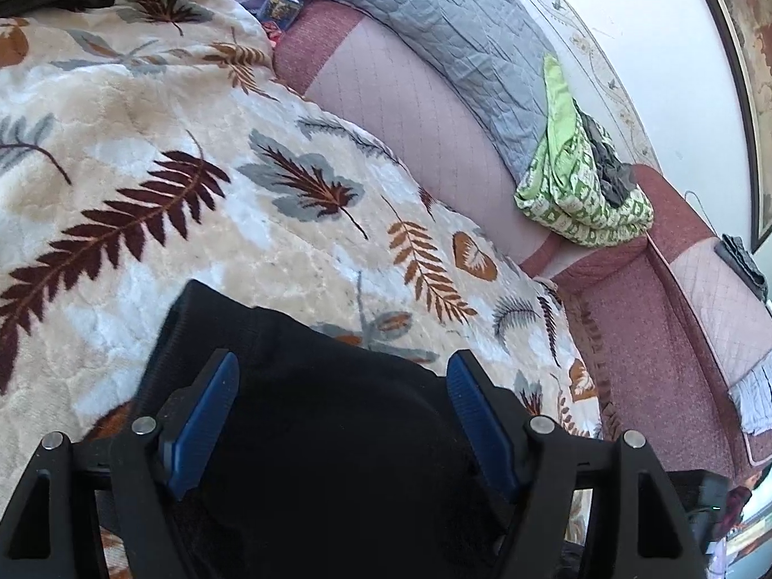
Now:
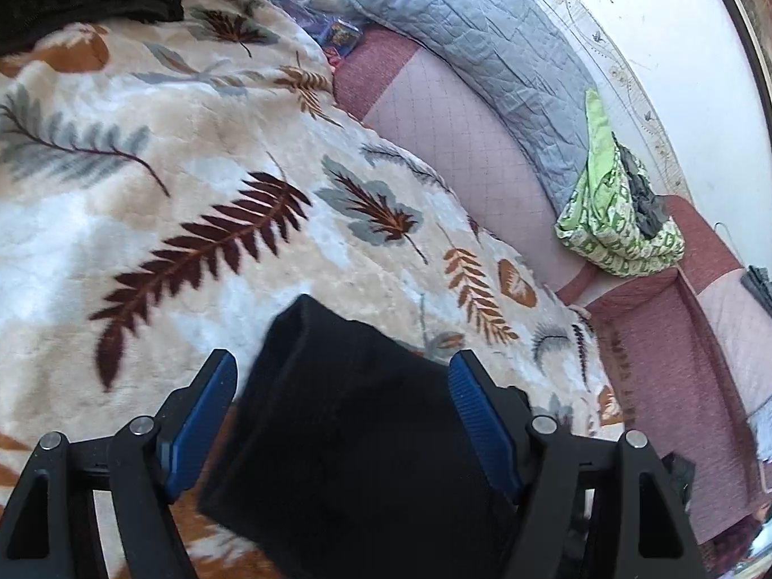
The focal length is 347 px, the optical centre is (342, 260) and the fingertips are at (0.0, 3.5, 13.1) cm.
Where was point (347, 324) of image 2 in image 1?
[245, 311]
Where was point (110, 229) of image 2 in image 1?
[7, 224]
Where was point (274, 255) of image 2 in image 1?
[183, 238]
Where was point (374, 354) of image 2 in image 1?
[276, 345]
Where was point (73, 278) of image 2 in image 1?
out of view
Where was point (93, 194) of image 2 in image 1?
out of view
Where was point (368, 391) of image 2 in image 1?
[268, 389]
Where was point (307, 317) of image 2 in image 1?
[186, 307]
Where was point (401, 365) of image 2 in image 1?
[315, 356]
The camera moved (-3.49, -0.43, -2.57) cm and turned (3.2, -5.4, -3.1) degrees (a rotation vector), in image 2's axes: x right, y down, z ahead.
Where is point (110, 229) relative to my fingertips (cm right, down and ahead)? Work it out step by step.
Same point in image 1: (7, 224)
Lens distortion: too large to triangulate
Estimated depth ≈ 15.9 cm
Right of the camera ≈ -12.8 cm
Down from the camera ≈ -1.7 cm
Offset = (right, down, depth) − fingertips = (-12.8, -1.7, 15.9) − (0.0, 3.5, 13.1) = (-12.8, -5.2, 2.8) cm
Between the fingers? no
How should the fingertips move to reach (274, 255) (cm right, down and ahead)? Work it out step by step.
Same point in image 1: (183, 238)
Lens distortion: too large to triangulate
Estimated depth ≈ 24.6 cm
Right of the camera = (x − centre x) × depth / focal length = (274 − 342) × 24.6 / 347 = -4.8 cm
Down from the camera = (y − centre y) × depth / focal length = (255 − 260) × 24.6 / 347 = -0.4 cm
Offset = (right, down, depth) − fingertips = (-4.8, -0.4, 24.6) − (0.0, 3.5, 13.1) = (-4.8, -3.9, 11.5) cm
Between the fingers? no
